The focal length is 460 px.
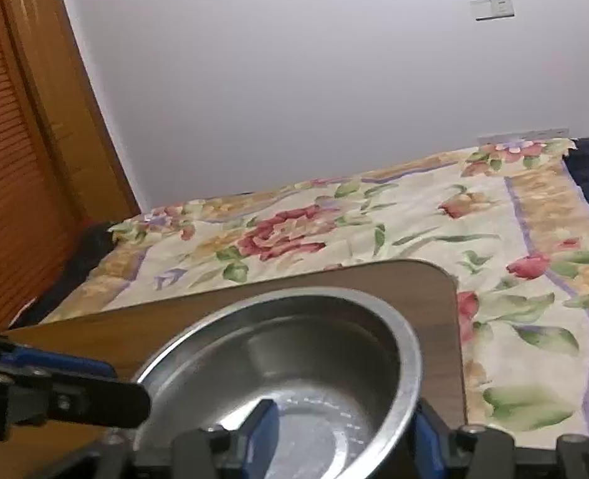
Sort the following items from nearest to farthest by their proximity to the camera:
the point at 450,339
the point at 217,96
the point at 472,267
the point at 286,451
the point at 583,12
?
the point at 286,451 < the point at 450,339 < the point at 472,267 < the point at 583,12 < the point at 217,96

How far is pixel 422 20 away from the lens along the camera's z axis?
69.14 inches

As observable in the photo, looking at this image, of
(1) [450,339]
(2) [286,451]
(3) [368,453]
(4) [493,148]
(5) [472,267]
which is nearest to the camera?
(3) [368,453]

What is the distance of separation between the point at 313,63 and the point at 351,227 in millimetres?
1175

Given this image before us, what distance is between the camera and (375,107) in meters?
1.978

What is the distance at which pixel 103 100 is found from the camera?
231.6cm

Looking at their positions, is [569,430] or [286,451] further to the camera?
[569,430]

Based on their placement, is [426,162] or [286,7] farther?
[286,7]

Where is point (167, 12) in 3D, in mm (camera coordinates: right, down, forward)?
(-636, -1118, 2014)

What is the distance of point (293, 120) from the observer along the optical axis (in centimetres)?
211.0

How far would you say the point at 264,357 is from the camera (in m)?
0.209

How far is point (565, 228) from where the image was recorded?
77.1 cm

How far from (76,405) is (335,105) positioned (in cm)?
200.1

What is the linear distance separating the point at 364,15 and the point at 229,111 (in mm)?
781

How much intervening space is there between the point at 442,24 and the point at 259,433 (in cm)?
199.1

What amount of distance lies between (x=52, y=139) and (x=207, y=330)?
1392 mm

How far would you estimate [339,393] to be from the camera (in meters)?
0.183

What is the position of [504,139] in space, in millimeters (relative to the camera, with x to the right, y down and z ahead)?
(912, -467, 1868)

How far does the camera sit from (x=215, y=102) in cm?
216.6

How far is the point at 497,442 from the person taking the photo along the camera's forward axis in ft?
0.286

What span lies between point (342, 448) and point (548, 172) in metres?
1.060

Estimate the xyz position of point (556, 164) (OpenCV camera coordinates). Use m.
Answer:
(0.648, -0.208, 1.017)
